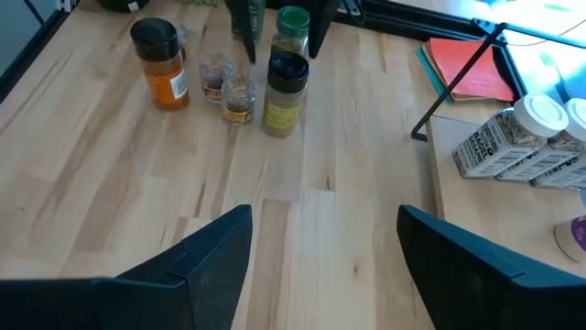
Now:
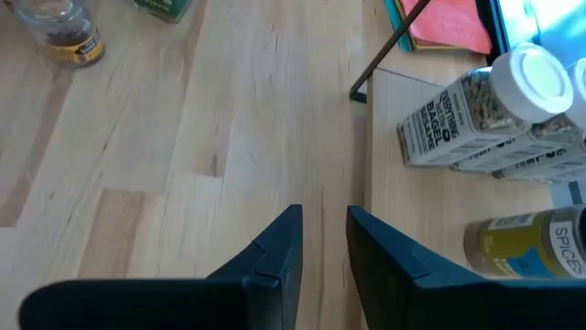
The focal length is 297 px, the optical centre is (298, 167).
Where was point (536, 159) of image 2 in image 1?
[558, 167]
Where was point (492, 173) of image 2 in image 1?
[529, 182]
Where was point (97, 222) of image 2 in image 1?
[263, 218]
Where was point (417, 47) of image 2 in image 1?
[456, 99]
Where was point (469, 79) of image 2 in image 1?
[500, 115]
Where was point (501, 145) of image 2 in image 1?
[529, 156]
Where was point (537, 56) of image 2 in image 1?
[541, 98]
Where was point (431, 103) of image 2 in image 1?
[476, 132]
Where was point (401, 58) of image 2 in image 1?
[444, 108]
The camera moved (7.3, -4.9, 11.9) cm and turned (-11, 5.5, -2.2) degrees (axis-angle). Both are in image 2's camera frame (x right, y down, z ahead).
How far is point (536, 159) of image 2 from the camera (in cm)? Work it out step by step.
In image 1: (558, 167)
Lens distortion: small
Without the rotation = (558, 167) rotated by (11, -5.5, 2.2) degrees = (516, 120)
Shift in y = 120 - 159 = -39 px
Pixels from centre = 120 - 167 = -47 px
Depth = (focal length * move down - pixels from centre * move ahead) / shift = (297 * (-4.9) - (-47) * 11.9) / (-39) = (-1455.3 - (-559.3)) / (-39) = -896 / (-39) = 23.0 cm
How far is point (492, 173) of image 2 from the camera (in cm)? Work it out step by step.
In image 1: (529, 182)
Lens distortion: small
Without the rotation = (529, 182) rotated by (11, -5.5, 2.2) degrees = (488, 133)
Shift in y = 133 - 173 = -40 px
Pixels from centre = 133 - 167 = -34 px
Depth = (focal length * move down - pixels from centre * move ahead) / shift = (297 * (-4.9) - (-34) * 11.9) / (-40) = (-1455.3 - (-404.6)) / (-40) = -1050.7 / (-40) = 26.3 cm
